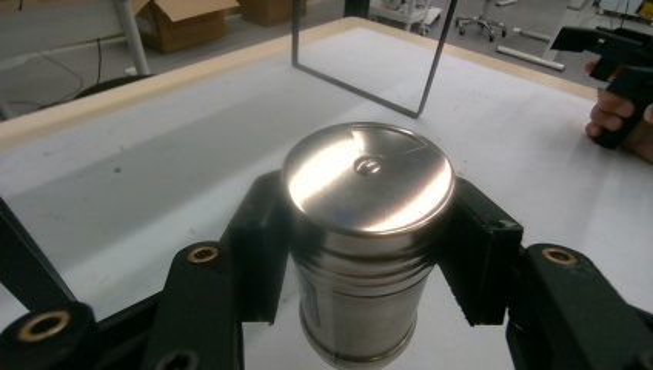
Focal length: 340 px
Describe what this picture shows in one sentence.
A black gripper is holding a shiny metal canister over a white table, with a person's hand on a black device at the right and cardboard boxes on the floor behind.

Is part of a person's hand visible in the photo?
Yes, part of a hand can be seen at the right side.

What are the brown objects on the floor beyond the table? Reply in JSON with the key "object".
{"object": "cardboard boxes"}

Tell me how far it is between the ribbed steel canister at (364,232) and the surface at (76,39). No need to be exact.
186 centimetres

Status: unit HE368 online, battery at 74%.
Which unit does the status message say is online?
The unit online is HE368.

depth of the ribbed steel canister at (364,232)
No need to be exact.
6 centimetres

